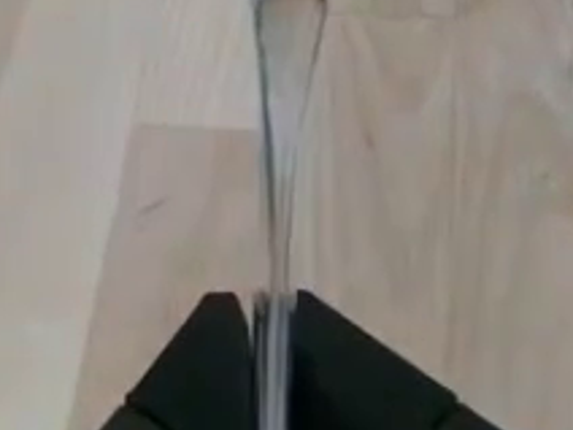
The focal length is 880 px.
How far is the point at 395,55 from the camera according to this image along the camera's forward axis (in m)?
0.273

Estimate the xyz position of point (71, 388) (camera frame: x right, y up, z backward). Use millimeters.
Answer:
(-57, -46, -229)

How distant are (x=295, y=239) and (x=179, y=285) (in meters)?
0.035

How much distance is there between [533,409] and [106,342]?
109 millimetres

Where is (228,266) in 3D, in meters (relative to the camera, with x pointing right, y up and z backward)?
(-0.017, -0.014, -0.244)

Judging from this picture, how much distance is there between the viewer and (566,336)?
0.234 meters

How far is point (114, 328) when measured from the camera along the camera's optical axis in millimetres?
236

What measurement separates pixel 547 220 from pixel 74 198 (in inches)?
5.24

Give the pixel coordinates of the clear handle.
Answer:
(279, 139)

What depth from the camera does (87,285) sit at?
0.242m

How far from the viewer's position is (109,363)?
0.761 feet

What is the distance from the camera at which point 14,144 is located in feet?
0.864

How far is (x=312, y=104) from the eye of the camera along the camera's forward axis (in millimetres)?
267

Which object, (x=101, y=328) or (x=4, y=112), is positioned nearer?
(x=101, y=328)

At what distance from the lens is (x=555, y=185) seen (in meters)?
0.253

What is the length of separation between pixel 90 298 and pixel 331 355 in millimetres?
164

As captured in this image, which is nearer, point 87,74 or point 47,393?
point 47,393
